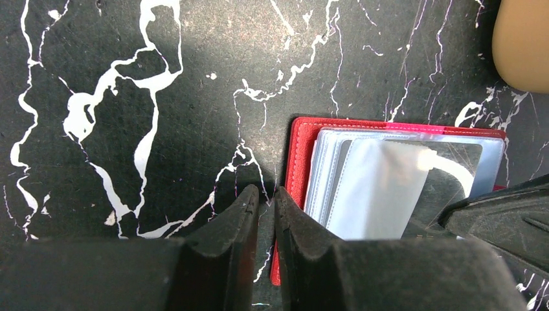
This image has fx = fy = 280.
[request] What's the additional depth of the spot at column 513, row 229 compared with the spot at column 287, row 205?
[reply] 1.4 inches
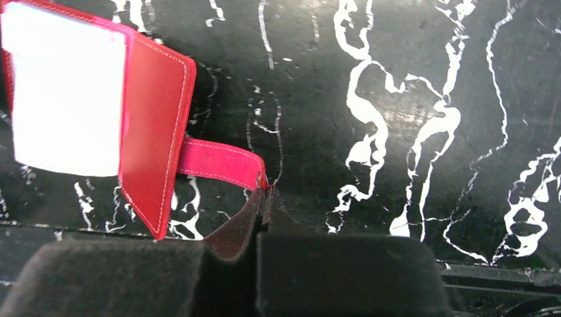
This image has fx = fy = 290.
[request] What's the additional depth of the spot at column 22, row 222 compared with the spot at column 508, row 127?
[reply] 3.4 inches
